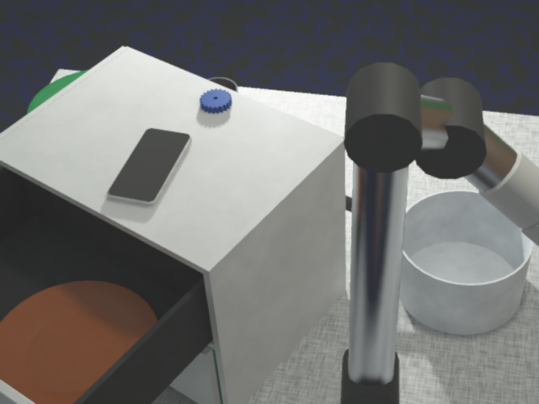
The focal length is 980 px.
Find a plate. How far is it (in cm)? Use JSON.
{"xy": [69, 338], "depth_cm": 129.7}
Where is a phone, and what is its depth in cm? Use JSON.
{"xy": [149, 167], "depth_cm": 131.0}
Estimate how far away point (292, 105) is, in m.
1.904
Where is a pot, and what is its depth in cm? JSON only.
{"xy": [464, 255], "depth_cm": 158.7}
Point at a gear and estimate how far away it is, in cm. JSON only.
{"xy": [216, 101], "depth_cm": 140.1}
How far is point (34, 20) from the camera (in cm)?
346.9
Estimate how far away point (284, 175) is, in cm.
129.4
